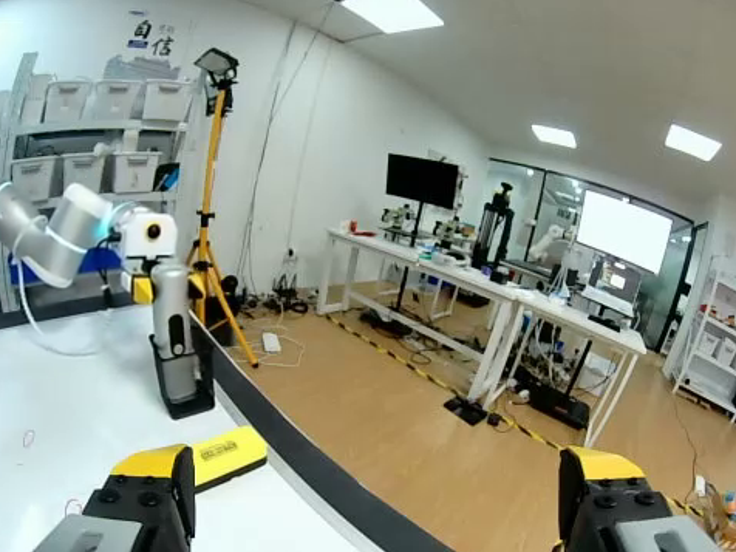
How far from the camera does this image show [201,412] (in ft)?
1.24

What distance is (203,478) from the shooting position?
0.25 meters

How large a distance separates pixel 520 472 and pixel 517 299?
919mm

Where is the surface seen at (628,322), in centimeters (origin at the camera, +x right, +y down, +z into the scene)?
(152.8, 22.5, 145.2)

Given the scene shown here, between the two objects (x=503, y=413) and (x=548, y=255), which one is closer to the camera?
(x=503, y=413)

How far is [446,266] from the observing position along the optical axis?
1979mm

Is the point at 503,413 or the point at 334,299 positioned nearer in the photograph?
the point at 503,413

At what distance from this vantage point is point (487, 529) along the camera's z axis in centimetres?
94.7

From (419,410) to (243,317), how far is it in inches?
60.85

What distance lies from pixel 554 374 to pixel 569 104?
294.4 cm

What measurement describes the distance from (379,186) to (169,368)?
358.5 centimetres

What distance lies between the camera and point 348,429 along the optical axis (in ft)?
4.90

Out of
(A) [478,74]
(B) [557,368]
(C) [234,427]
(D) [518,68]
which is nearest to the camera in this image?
(C) [234,427]

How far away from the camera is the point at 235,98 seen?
220.9cm

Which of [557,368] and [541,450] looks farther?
[557,368]

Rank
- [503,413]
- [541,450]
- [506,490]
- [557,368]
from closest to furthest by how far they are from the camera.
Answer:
[506,490] → [541,450] → [503,413] → [557,368]

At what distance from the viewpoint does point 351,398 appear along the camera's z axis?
1.75 meters

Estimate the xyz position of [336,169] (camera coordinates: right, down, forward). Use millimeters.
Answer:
(-323, -1088, 3187)

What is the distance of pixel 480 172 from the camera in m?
5.41

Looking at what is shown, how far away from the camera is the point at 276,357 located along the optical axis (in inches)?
78.91

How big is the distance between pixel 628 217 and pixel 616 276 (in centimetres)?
38.4

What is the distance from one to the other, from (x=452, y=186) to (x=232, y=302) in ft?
6.13

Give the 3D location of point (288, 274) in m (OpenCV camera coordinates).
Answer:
(-0.764, -0.023, 3.076)
